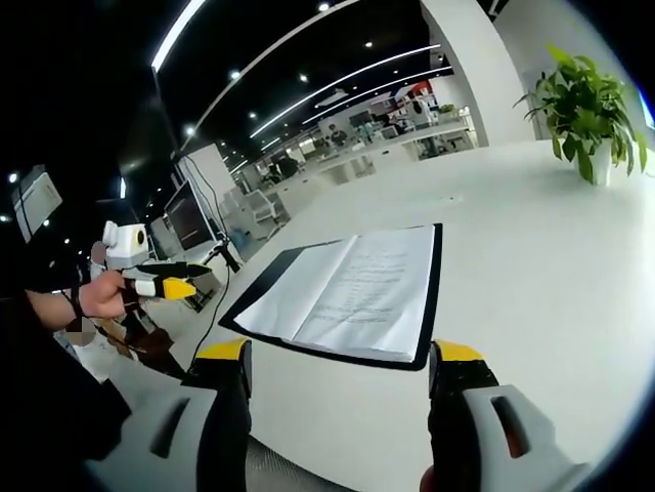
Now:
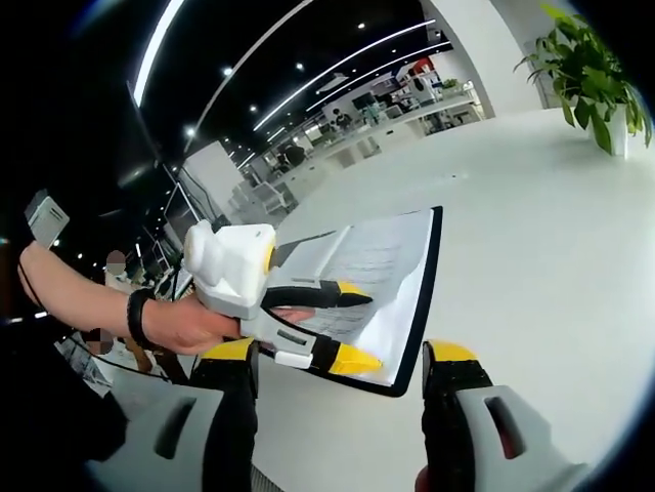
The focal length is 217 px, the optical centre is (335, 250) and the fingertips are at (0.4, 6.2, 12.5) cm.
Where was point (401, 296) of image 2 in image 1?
[410, 297]
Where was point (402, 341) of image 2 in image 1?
[413, 337]
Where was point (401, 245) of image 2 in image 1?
[408, 253]
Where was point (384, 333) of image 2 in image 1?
[395, 329]
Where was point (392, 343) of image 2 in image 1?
[403, 339]
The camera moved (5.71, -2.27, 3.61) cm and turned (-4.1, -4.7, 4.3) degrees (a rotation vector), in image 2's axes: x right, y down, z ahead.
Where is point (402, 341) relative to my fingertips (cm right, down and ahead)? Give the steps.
In image 1: (413, 337)
Lens distortion: too large to triangulate
Estimated depth: about 19.6 cm
Right of the camera: about 6.7 cm
Down from the camera: about 9.1 cm
Offset = (right, down, depth) - fingertips = (6.7, 9.1, 19.6) - (0.4, 6.2, 12.5) = (6.3, 2.9, 7.1) cm
Between the fingers? no
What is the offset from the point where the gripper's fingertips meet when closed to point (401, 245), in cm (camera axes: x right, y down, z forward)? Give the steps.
In image 1: (408, 253)
Lens distortion: small
Without the rotation = (408, 253) rotated by (4.1, 4.7, -4.3) degrees = (428, 231)
Shift in x = 428 - 401 = 27 px
Pixels from centre = 428 - 335 = 93 px
Depth = (focal length * move right - pixels from centre * move ahead) / shift = (217 * 5.71 - 93 * 3.61) / 27 = (1239.07 - 335.73) / 27 = 903.34 / 27 = 33.5 cm
Right of the camera: about 10.6 cm
Down from the camera: about -0.9 cm
Offset = (right, down, depth) - fingertips = (10.6, -0.9, 33.5) - (0.4, 6.2, 12.5) = (10.2, -7.1, 21.0) cm
Between the fingers? no
